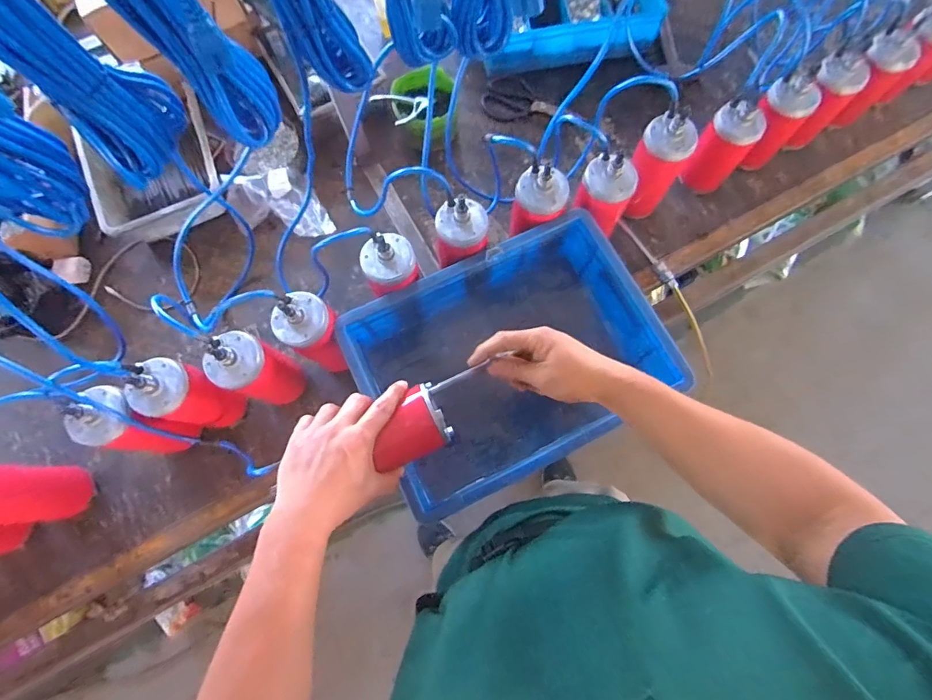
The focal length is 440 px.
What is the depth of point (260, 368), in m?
0.58
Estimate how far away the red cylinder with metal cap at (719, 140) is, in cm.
73.7
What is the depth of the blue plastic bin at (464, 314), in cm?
62.9
